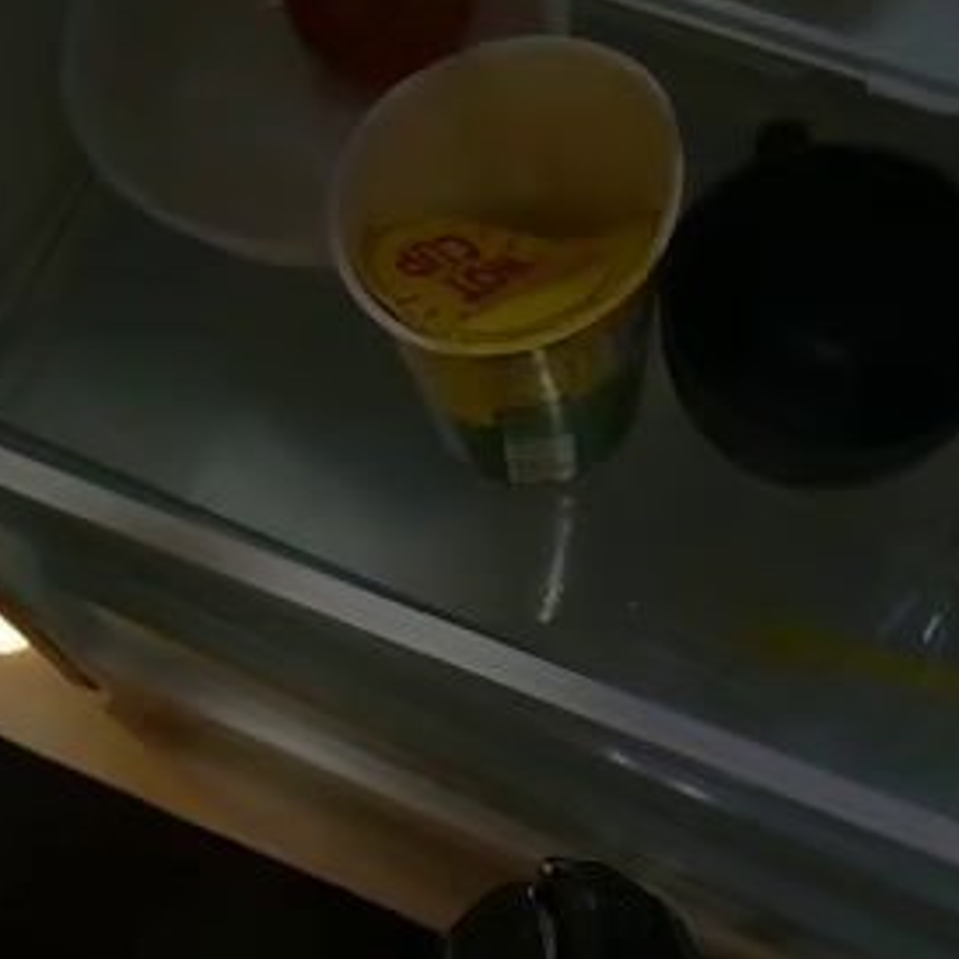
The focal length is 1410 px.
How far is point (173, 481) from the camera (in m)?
0.464
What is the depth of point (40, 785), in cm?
87.9
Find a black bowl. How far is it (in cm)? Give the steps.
Location: (838, 285)
Edges: (711, 439), (954, 187)
Size in the image = √((954 − 711)² + (439 − 187)²) = 350 px
True size ≈ 8.8 cm
Distance from the camera = focal length × true size ÷ size in the image = 1410 × 8.8 ÷ 350 = 35.5 cm
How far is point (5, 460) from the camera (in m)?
0.436
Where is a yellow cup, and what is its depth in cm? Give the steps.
Location: (505, 204)
Edges: (454, 441), (540, 37)
Size in the image = √((540 − 454)² + (441 − 37)²) = 413 px
True size ≈ 10.5 cm
Distance from the camera = focal length × true size ÷ size in the image = 1410 × 10.5 ÷ 413 = 35.8 cm
